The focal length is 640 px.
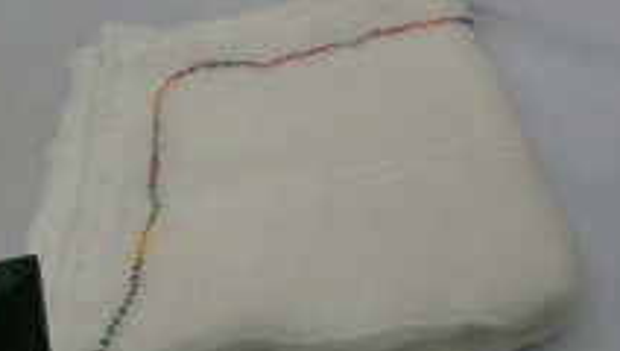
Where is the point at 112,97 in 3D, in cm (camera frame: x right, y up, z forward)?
(-7.4, 2.9, 23.8)

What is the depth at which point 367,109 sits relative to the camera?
0.205 m

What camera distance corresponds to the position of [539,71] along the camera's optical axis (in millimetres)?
201

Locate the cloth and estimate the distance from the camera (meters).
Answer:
(323, 191), 0.184 meters

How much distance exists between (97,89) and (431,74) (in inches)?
4.92

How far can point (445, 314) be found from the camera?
0.140 metres

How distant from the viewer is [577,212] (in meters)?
0.162

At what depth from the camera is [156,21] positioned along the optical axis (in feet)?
0.887

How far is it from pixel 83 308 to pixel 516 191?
4.77 inches

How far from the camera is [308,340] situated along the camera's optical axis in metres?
0.144

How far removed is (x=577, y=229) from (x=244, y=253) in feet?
0.283

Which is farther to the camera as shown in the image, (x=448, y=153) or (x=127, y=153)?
(x=127, y=153)

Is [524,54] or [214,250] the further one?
[524,54]

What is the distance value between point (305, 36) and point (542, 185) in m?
0.110

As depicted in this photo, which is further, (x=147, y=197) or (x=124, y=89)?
(x=124, y=89)

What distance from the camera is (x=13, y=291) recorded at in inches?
3.11

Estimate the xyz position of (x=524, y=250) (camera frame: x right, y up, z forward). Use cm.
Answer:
(5.2, -1.8, 15.3)

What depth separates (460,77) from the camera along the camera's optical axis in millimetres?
206
